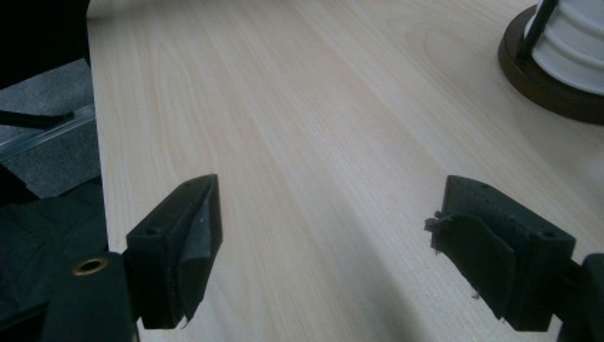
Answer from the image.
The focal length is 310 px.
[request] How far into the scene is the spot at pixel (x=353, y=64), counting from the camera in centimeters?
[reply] 22.7 cm
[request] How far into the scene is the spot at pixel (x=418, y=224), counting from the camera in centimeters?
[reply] 15.7 cm
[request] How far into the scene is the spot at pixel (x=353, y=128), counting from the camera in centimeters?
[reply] 19.5 cm
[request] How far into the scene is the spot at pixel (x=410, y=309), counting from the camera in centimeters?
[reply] 13.7 cm
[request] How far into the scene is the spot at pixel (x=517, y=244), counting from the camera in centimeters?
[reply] 6.8 cm
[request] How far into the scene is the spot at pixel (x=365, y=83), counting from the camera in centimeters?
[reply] 21.5 cm
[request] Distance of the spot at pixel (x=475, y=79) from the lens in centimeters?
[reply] 20.2 cm
